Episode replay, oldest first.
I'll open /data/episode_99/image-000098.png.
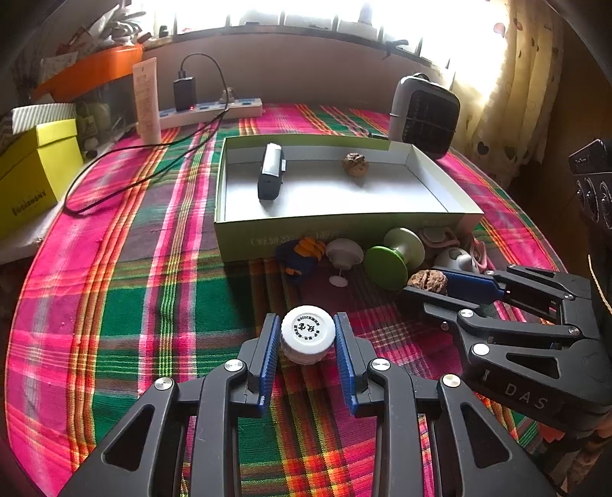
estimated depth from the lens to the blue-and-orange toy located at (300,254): 0.144 m
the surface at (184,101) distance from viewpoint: 0.329 m
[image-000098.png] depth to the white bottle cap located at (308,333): 0.107 m
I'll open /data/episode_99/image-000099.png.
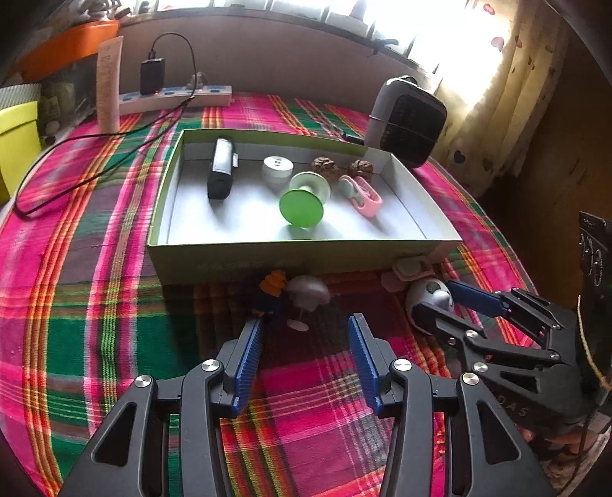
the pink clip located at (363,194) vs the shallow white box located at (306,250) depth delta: 0.077 m
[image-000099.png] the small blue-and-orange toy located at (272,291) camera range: 0.124 m
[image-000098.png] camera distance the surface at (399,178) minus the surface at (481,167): -0.362 m
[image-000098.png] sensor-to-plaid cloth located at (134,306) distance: 0.124 m
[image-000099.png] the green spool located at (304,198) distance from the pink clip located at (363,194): 0.069 m
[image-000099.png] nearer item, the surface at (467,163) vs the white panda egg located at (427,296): The white panda egg located at (427,296)
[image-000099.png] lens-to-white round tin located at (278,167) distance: 0.193 m
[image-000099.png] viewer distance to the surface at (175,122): 0.250 m
